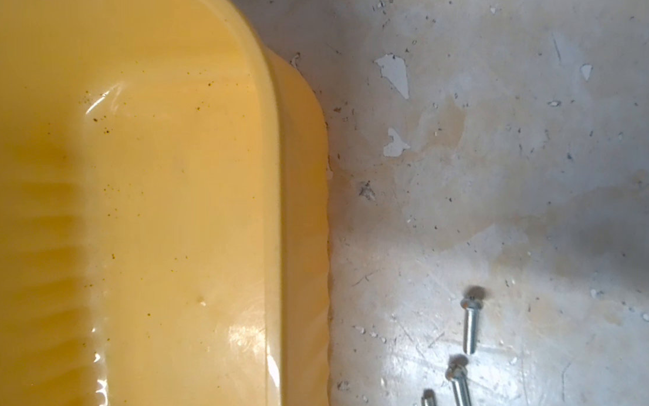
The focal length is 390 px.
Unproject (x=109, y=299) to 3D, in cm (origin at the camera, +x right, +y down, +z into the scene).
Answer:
(-11.4, 5.0, 23.4)

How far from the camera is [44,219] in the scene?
0.22m

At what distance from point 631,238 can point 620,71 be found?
60 millimetres

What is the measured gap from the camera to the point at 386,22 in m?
0.17

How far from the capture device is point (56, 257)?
225 mm

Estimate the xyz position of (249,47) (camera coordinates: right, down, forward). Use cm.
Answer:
(-2.1, -4.2, 12.2)

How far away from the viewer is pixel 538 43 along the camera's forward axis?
0.481 feet

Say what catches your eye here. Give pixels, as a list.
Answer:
- storage box [276, 209]

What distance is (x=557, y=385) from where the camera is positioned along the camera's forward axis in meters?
0.15

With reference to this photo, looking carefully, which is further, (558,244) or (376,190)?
(376,190)

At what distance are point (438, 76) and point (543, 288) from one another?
0.306 feet

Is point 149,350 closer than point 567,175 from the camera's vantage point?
No

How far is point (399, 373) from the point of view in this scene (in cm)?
17.5

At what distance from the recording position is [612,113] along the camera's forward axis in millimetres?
138

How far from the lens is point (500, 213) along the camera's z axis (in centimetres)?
15.5

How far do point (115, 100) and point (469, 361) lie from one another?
212mm

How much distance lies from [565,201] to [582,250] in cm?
1.9

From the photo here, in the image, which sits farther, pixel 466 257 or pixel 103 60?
pixel 103 60
